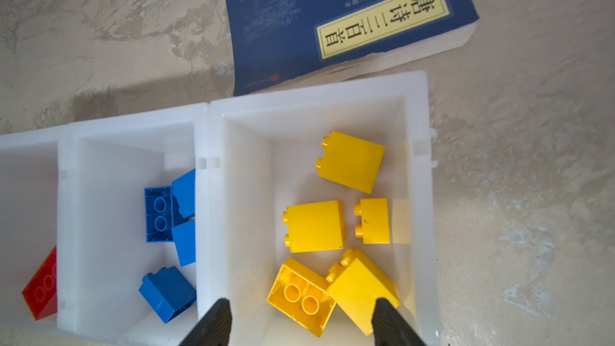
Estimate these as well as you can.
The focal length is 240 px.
Operator: If the photo were rotated 90 degrees clockwise, which would be further left: the blue lego at (168, 292) or the dark blue book?
Robot: the blue lego
Operator: If tape were laid horizontally from the left edge of the picture, which would it reach using less tape, the dark blue book or the blue lego at (168, 292)?
Robot: the blue lego
Operator: If this image had been mistakenly mirrored left-to-right, on which side of the blue lego at (168, 292) would the yellow lego at (348, 166) appear, left or right?
Robot: left
